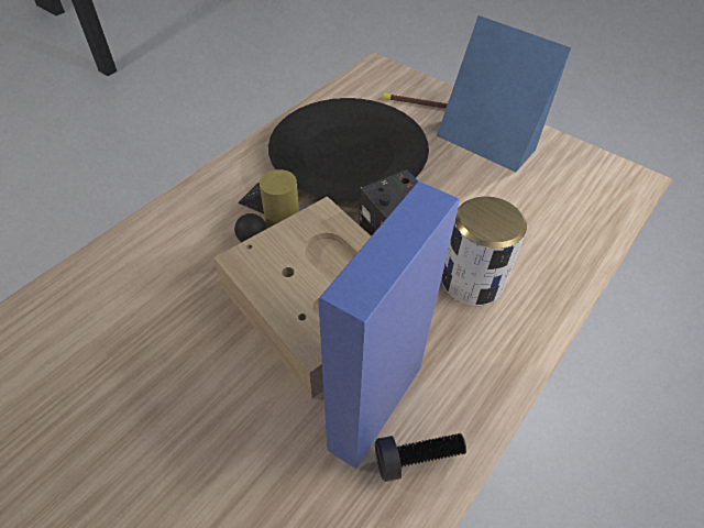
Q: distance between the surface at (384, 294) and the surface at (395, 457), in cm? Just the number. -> 21.4
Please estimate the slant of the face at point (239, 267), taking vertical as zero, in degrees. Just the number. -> 90
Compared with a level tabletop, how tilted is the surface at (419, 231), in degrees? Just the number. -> 0
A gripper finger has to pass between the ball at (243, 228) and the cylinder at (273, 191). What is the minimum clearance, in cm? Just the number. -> 0.5
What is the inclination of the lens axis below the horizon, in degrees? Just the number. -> 51
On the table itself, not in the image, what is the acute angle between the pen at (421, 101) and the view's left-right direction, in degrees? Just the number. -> 14
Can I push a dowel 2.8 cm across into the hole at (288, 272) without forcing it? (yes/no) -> No
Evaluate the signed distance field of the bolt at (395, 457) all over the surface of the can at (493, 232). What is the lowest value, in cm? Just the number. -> 16.0
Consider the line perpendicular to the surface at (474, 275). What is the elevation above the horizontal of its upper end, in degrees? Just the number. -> 0
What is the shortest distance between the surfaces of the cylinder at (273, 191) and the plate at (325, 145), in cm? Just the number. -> 2.5
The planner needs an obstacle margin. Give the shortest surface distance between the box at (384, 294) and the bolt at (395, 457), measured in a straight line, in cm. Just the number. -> 0.4
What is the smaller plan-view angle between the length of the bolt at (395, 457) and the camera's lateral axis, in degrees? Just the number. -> 12
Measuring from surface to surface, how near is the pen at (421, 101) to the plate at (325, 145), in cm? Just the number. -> 4.0
